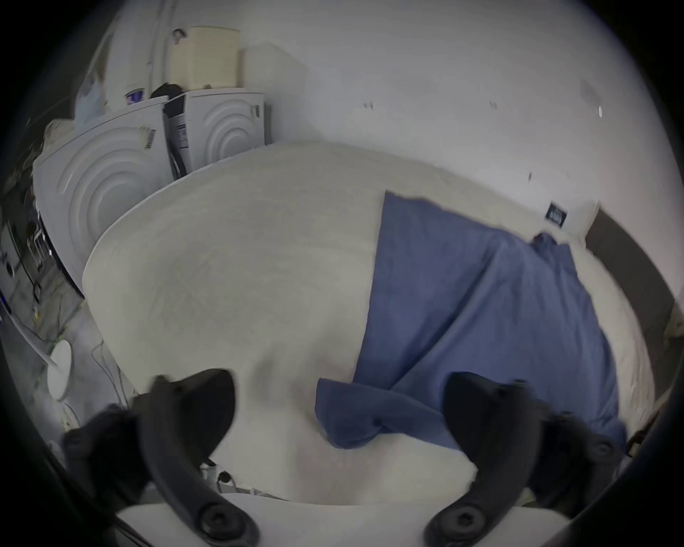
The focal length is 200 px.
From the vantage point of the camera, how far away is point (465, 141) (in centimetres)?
77.7

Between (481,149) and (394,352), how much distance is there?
3.793 ft

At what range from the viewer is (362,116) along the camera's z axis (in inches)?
34.65

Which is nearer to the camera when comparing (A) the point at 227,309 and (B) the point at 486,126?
(A) the point at 227,309

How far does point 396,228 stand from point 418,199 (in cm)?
15.7

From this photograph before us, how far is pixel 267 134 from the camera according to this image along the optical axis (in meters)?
1.10

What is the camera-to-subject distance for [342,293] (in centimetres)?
22.5

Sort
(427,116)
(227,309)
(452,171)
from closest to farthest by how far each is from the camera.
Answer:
(227,309) → (427,116) → (452,171)

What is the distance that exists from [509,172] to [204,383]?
1.34 m

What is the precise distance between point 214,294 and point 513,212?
0.94 metres

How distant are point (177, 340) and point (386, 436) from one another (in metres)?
0.22

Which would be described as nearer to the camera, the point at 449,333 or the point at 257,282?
the point at 449,333

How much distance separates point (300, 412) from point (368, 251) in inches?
8.54

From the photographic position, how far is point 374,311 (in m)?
0.21

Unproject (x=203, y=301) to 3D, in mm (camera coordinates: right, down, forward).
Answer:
(-160, 31, 197)

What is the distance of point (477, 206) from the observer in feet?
1.66

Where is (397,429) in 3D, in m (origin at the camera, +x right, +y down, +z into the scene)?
(0.043, 0.122, 0.126)

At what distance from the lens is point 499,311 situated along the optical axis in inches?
8.85

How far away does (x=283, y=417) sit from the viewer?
0.13 m

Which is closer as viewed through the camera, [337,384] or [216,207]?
[337,384]

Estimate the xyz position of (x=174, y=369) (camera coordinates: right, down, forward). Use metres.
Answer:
(-0.164, 0.093, 0.139)

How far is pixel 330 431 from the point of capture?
12.5cm

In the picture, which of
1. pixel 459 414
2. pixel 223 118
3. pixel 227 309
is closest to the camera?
pixel 459 414
